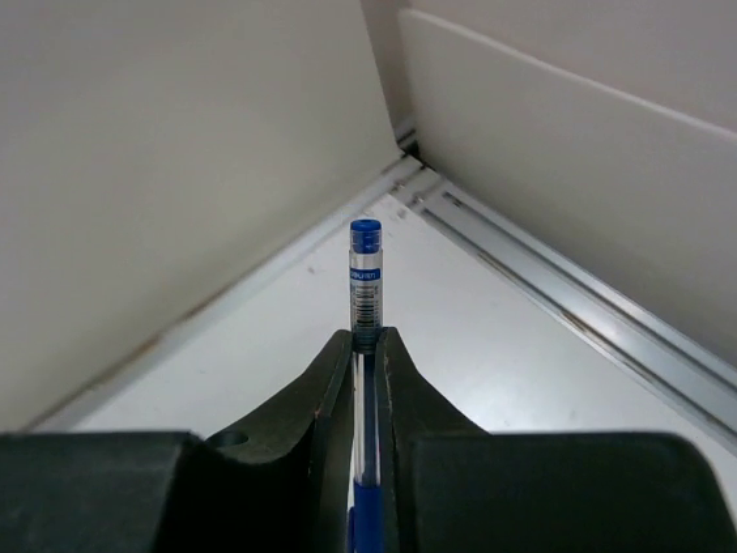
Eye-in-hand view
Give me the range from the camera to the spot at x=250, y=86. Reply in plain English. The spot at x=250, y=86 is at a depth of 42.2 cm.
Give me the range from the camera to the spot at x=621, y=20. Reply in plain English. The spot at x=621, y=20 is at a depth of 28.5 cm.
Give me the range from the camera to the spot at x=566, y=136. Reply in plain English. The spot at x=566, y=136 is at a depth of 37.9 cm.
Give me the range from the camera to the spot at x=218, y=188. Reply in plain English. The spot at x=218, y=188 is at a depth of 45.6 cm.
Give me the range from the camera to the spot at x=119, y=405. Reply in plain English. The spot at x=119, y=405 is at a depth of 44.4 cm.
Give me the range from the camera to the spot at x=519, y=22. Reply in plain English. The spot at x=519, y=22 is at a depth of 35.0 cm.
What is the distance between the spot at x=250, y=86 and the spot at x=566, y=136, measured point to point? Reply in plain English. As the crow flies, the spot at x=250, y=86 to the spot at x=566, y=136 is 25.3 cm.
